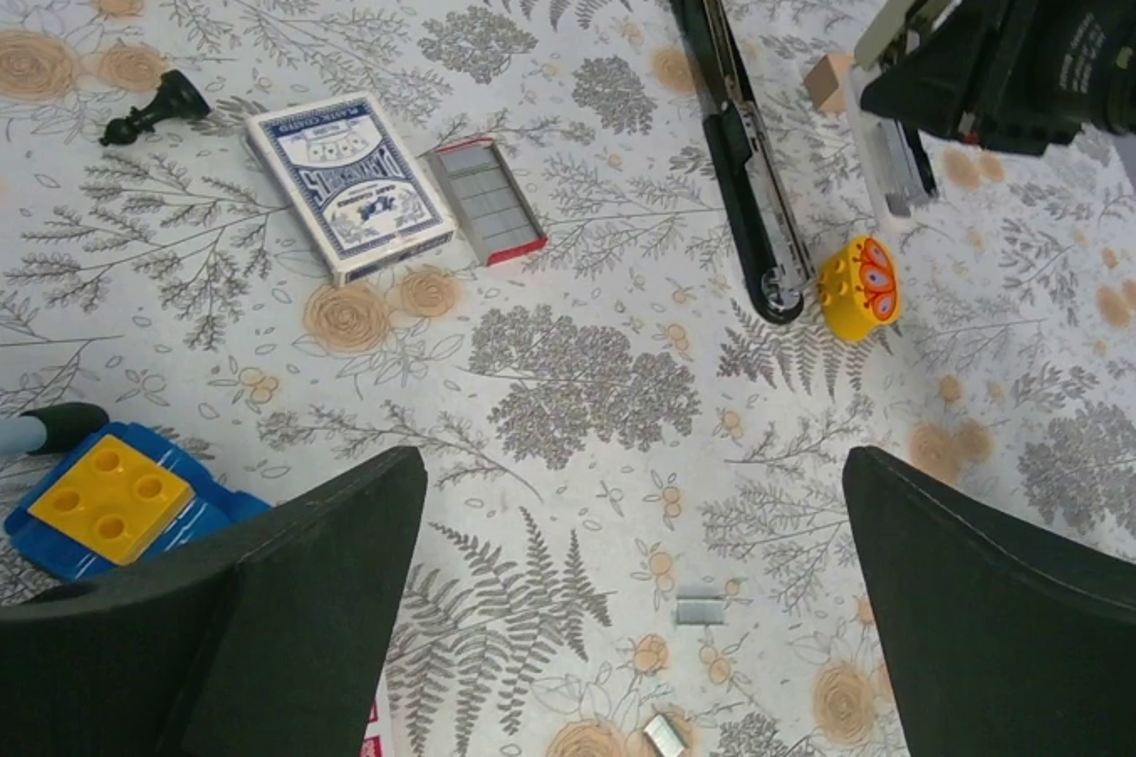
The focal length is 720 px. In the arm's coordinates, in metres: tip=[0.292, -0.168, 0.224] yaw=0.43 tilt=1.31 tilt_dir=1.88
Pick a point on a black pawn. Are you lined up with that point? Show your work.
Black pawn: at (153, 111)
Spot straight below the gripper: (453, 573)
Offset right in the image ≈ -0.162 m
Offset up in the image ≈ 0.199 m
Image right, in the arm's axes = (cos(yaw), sin(yaw)) = (cos(0.43), sin(0.43)) = (0.909, 0.417)
Image up, in the arm's axes = (-sin(yaw), cos(yaw)) = (-0.417, 0.909)
Move = offset right * image right + offset up * image up = -0.162 * (0.909, 0.417) + 0.199 * (-0.417, 0.909) = (-0.230, 0.113) m
New position = tip + move = (0.292, -0.168) + (-0.230, 0.113) = (0.062, -0.055) m
Length of the move = sqrt((-0.230)^2 + 0.113^2) = 0.256 m
Lined up (within 0.02 m)? 0.256 >= 0.02, so no
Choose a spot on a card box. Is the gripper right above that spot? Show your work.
Card box: at (346, 183)
Spot straight below the gripper: (453, 573)
Offset right in the image ≈ -0.074 m
Offset up in the image ≈ 0.178 m
Image right, in the arm's axes = (cos(yaw), sin(yaw)) = (cos(0.43), sin(0.43)) = (0.909, 0.417)
Image up, in the arm's axes = (-sin(yaw), cos(yaw)) = (-0.417, 0.909)
Move = offset right * image right + offset up * image up = -0.074 * (0.909, 0.417) + 0.178 * (-0.417, 0.909) = (-0.141, 0.131) m
New position = tip + move = (0.292, -0.168) + (-0.141, 0.131) = (0.151, -0.037) m
Length of the move = sqrt((-0.141)^2 + 0.131^2) = 0.192 m
Lined up (within 0.02 m)? 0.192 >= 0.02, so no
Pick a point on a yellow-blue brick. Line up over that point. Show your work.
Yellow-blue brick: at (111, 497)
Spot straight below the gripper: (453, 573)
Offset right in the image ≈ -0.124 m
Offset up in the image ≈ 0.012 m
Image right, in the arm's axes = (cos(yaw), sin(yaw)) = (cos(0.43), sin(0.43)) = (0.909, 0.417)
Image up, in the arm's axes = (-sin(yaw), cos(yaw)) = (-0.417, 0.909)
Move = offset right * image right + offset up * image up = -0.124 * (0.909, 0.417) + 0.012 * (-0.417, 0.909) = (-0.118, -0.041) m
New position = tip + move = (0.292, -0.168) + (-0.118, -0.041) = (0.174, -0.209) m
Length of the move = sqrt((-0.118)^2 + (-0.041)^2) = 0.125 m
Already lined up (within 0.02 m)? 0.125 >= 0.02, so no
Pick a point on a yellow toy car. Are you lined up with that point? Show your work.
Yellow toy car: at (858, 287)
Spot straight below the gripper: (453, 573)
Offset right in the image ≈ 0.226 m
Offset up in the image ≈ 0.183 m
Image right, in the arm's axes = (cos(yaw), sin(yaw)) = (cos(0.43), sin(0.43)) = (0.909, 0.417)
Image up, in the arm's axes = (-sin(yaw), cos(yaw)) = (-0.417, 0.909)
Move = offset right * image right + offset up * image up = 0.226 * (0.909, 0.417) + 0.183 * (-0.417, 0.909) = (0.129, 0.261) m
New position = tip + move = (0.292, -0.168) + (0.129, 0.261) = (0.421, 0.093) m
Length of the move = sqrt(0.129^2 + 0.261^2) = 0.291 m
Lined up (within 0.02 m)? 0.291 >= 0.02, so no
